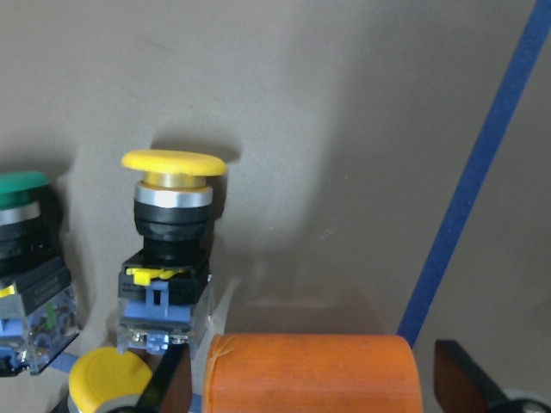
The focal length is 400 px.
To widen the gap between the green button at (21, 244) and the yellow button at (172, 228) by nudging only the yellow button at (172, 228), which side of the yellow button at (172, 228) do you touch, left or right, in the camera's view? left
If I poke the right side of the green button at (21, 244), as seen in the image, does it move closer to the yellow button at (172, 228)? no
